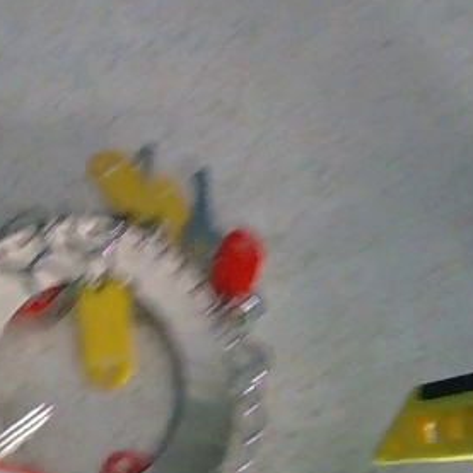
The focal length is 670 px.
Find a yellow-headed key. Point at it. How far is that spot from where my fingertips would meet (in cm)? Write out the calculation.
Where the fingertips would meet: pixel (148, 441), depth ≈ 9.3 cm
Yellow-headed key: pixel (103, 308), depth ≈ 29.5 cm
Forward = object depth - fingertip depth = 29.5 - 9.3 = 20.2 cm
Right of the fingertips ≈ -1.7 cm
Down from the fingertips ≈ 1.5 cm
Distance = √(forward² + right² + down²) = √(20.2² + (-1.7)² + 1.5²) = 20.3 cm
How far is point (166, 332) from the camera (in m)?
0.31
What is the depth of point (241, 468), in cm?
29.6
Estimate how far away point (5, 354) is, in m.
0.29
